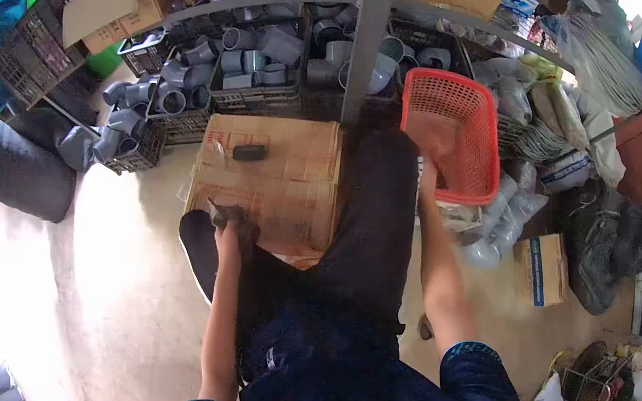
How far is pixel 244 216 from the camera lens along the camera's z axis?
24.26 inches

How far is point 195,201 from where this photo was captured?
2.639 ft

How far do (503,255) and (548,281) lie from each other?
0.862 feet

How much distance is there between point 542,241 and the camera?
86.3cm

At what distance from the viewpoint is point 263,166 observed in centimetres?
85.6

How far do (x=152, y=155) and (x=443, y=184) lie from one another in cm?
123.3

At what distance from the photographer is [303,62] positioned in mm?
925

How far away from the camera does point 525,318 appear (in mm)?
924

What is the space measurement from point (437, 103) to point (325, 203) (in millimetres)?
568

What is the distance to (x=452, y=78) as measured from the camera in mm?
763

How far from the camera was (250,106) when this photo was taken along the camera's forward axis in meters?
0.948

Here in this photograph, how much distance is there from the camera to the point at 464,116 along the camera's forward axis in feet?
2.888

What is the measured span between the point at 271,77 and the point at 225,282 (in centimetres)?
77.3

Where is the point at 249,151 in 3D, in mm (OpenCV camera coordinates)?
(-242, -164, 862)

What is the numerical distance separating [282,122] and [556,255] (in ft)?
4.248

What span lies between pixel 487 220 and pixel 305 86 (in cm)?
93.6

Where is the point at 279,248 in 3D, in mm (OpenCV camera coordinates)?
(-125, 143, 788)

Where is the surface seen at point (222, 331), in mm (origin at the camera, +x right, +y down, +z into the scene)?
(-176, 226, 402)
